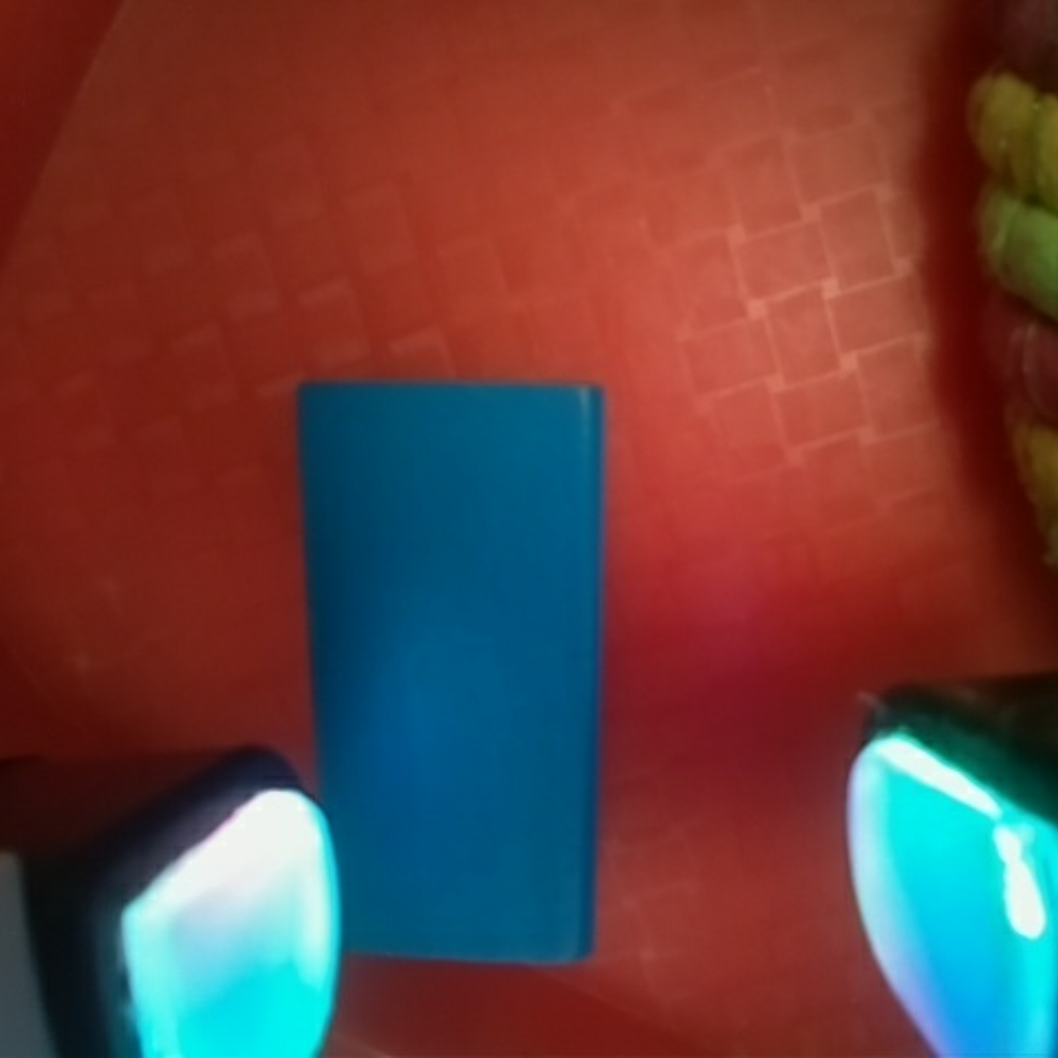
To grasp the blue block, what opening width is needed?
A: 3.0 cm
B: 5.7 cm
A: 3.0 cm

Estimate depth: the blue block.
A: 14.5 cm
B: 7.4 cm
B: 7.4 cm

